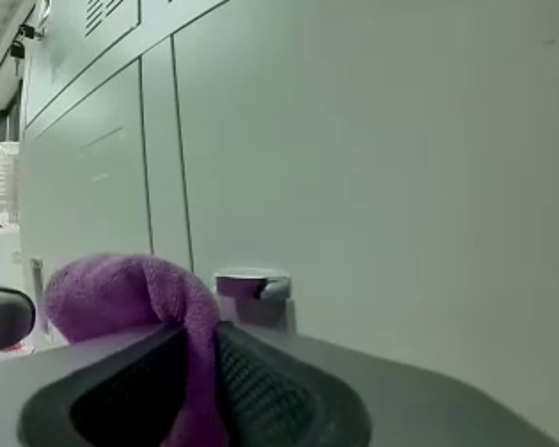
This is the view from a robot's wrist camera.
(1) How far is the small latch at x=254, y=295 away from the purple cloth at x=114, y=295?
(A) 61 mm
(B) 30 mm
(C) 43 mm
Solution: A
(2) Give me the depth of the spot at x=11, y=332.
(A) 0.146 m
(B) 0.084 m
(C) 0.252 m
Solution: B
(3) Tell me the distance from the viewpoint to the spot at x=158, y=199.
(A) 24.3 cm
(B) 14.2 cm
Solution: B
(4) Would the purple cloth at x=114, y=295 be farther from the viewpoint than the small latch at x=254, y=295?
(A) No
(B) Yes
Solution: A
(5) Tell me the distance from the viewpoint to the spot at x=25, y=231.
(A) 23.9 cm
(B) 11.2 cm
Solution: A
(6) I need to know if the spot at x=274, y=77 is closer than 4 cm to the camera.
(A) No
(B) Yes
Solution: A
